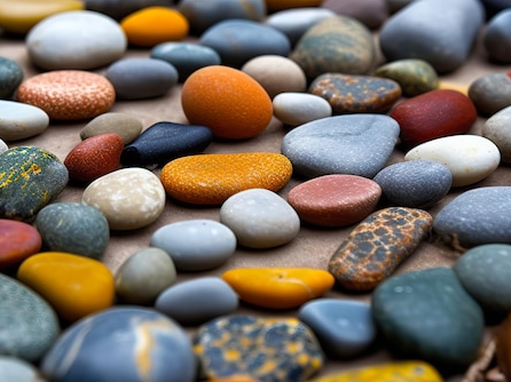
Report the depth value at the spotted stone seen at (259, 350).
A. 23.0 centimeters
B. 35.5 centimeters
B.
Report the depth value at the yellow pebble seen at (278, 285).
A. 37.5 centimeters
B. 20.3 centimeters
A.
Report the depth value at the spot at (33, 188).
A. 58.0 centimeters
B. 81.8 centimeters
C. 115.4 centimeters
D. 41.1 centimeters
D.
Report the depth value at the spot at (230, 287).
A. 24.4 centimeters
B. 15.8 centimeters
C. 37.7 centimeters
C.
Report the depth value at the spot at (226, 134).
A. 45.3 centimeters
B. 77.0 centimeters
A.
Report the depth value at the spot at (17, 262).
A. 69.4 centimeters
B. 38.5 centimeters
B.
